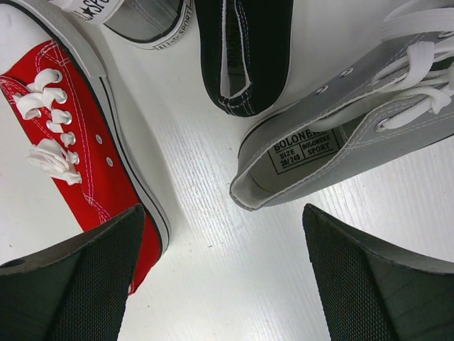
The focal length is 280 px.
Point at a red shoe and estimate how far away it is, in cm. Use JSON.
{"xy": [54, 84], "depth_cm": 20.5}
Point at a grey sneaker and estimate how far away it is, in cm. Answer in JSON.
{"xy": [386, 108], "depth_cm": 14.1}
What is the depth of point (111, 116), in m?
0.240
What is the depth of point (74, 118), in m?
0.206
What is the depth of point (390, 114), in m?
0.143
